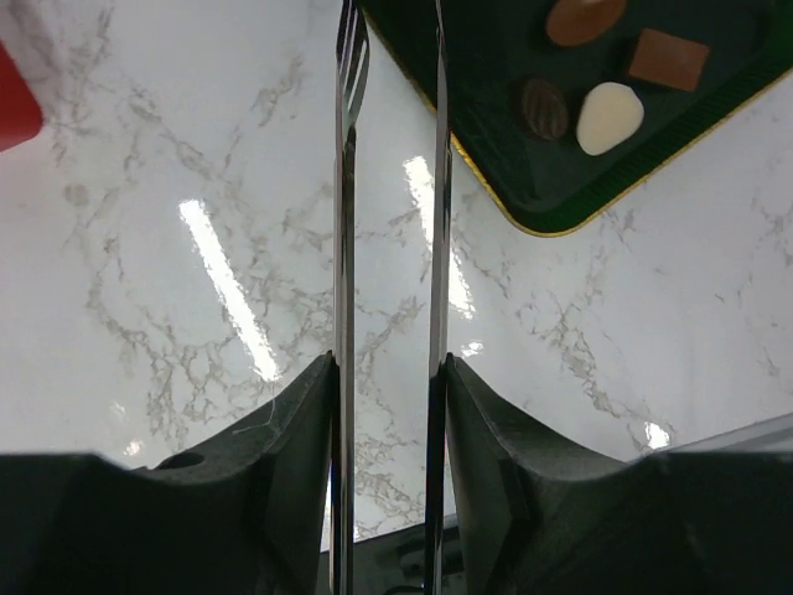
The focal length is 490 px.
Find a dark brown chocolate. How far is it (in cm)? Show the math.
Location: (543, 105)
Edge pixels: (544, 81), (544, 139)
Span in the image = 139 - 81 = 58 px
Real span ≈ 2.7 cm
Depth = focal length * real span / span in the image = 490 * 2.7 / 58 = 22.8 cm
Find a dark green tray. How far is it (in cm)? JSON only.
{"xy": [549, 186], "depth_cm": 26.8}
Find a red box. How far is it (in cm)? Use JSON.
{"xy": [20, 112], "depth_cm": 22.9}
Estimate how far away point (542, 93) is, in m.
0.237
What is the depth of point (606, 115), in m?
0.238
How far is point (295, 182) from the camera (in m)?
0.263
